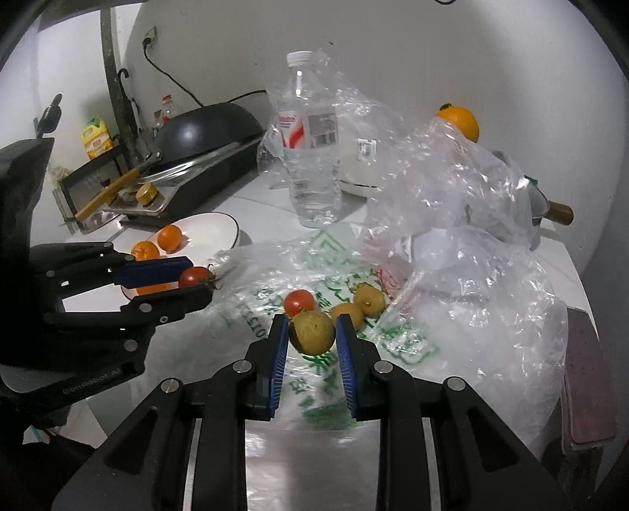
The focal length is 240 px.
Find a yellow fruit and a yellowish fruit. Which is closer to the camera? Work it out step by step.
Yellow fruit: pixel (459, 116), depth ≈ 32.1 cm
Yellowish fruit: pixel (311, 330), depth ≈ 11.5 cm
Compare the depths: 11.5 < 32.1
Closer to the camera: yellowish fruit
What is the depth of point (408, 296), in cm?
17.8
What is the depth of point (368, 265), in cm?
20.6
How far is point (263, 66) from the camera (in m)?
0.50
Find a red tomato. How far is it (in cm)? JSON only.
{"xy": [193, 275], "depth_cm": 14.7}
